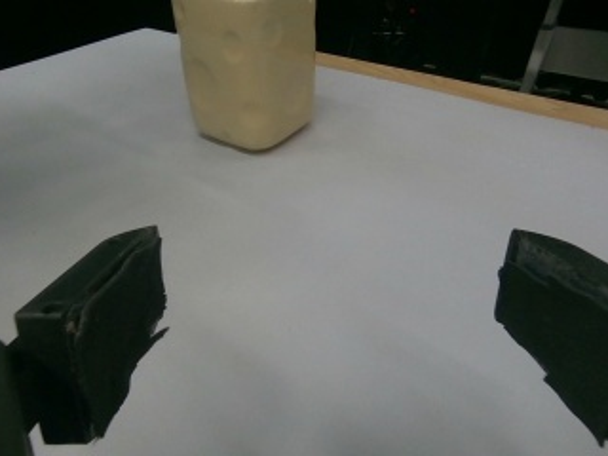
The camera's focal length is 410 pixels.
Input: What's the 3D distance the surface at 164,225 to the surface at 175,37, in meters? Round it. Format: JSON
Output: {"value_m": 0.43}
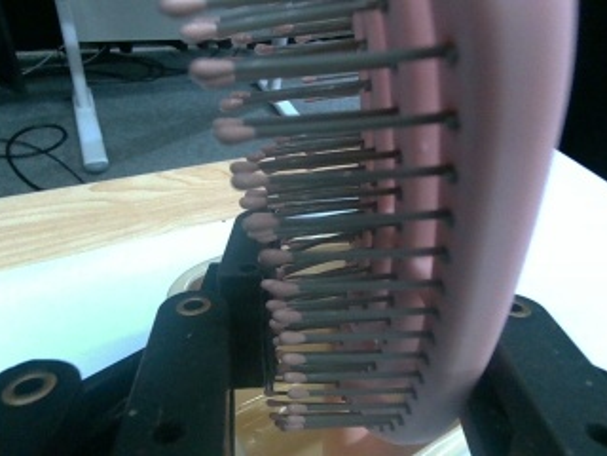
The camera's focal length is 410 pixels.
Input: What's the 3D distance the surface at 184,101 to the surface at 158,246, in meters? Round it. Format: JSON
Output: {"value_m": 1.50}
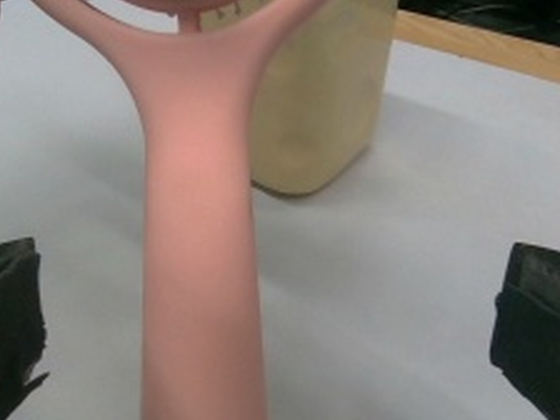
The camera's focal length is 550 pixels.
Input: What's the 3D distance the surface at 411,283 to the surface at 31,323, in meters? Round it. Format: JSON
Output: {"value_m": 0.19}
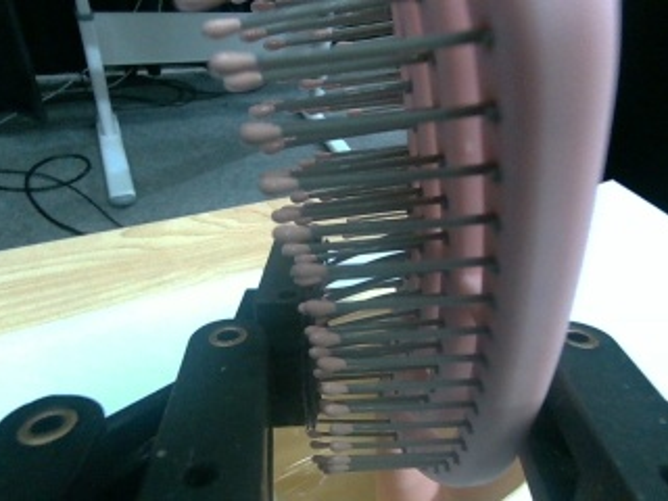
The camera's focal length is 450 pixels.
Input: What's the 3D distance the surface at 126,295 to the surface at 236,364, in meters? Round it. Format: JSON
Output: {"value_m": 0.27}
